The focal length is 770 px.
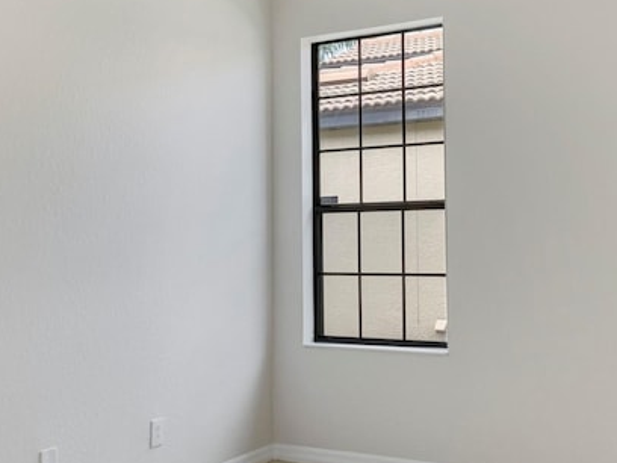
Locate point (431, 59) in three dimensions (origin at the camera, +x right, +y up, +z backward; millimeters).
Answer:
(654, 911, -4014)

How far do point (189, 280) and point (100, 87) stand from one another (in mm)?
1025

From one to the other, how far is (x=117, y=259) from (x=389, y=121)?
5.34 ft

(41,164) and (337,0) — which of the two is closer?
(41,164)

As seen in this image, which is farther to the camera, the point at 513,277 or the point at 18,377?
the point at 513,277

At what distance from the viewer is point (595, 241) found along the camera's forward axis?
11.3 feet

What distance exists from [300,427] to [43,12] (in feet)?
8.15

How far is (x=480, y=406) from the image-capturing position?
12.2ft

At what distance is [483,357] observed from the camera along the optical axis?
373cm

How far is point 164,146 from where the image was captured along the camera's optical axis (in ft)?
12.1

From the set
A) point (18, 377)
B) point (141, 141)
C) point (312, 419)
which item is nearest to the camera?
point (18, 377)

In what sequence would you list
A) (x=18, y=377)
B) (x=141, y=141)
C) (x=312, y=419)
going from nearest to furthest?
(x=18, y=377)
(x=141, y=141)
(x=312, y=419)

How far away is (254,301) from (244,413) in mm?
600

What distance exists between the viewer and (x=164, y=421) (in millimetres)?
3671

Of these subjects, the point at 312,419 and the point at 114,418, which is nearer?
the point at 114,418

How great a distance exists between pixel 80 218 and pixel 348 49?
1842mm

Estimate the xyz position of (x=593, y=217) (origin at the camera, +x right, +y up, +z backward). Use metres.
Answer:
(1.31, 0.07, -3.44)

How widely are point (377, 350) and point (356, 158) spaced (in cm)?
107

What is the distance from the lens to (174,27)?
376 centimetres

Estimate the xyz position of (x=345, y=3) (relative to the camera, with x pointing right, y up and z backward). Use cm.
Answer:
(20, 124, -416)

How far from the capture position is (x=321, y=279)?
4.38 meters

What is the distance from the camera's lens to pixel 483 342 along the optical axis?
3.73 metres

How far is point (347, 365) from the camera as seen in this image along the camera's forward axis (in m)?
4.14
